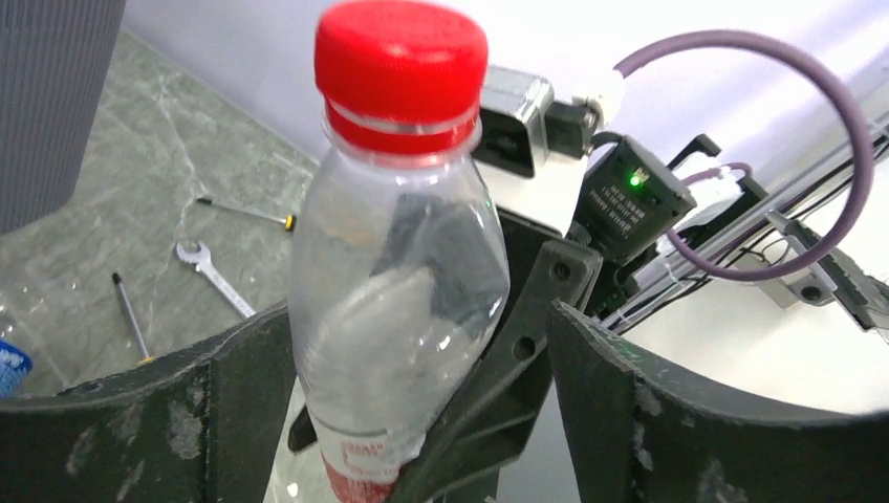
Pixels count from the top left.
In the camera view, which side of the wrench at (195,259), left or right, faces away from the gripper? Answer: left
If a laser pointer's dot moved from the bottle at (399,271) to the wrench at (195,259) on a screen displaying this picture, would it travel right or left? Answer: left
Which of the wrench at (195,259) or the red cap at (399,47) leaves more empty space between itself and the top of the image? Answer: the wrench
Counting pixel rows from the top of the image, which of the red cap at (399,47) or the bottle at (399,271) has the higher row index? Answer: the bottle
